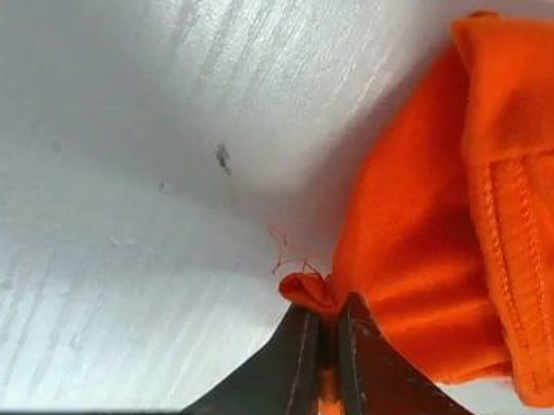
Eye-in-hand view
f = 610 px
Query: Let me know the depth of the spot at (194, 153). Answer in centimetres. Just the number.
Result: 12.8
Query: Which is at a greater distance from the camera, the spot at (462, 124) or the spot at (183, 58)?
Result: spot at (462, 124)
Query: Which one's further back, the spot at (294, 244) or the spot at (49, 74)?
Result: spot at (294, 244)
